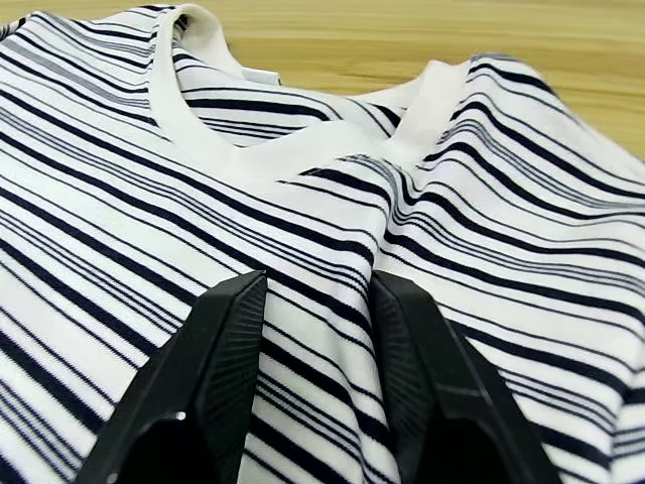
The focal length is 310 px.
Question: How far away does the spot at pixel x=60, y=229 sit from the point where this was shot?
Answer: 11.6 centimetres

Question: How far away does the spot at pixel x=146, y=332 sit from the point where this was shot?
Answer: 9.7 centimetres

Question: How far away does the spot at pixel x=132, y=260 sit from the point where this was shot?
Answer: 10.9 centimetres

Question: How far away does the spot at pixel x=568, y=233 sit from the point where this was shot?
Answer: 10.0 centimetres

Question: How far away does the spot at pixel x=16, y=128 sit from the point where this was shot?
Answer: 14.3 centimetres

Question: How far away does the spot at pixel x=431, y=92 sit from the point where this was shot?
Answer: 12.5 centimetres

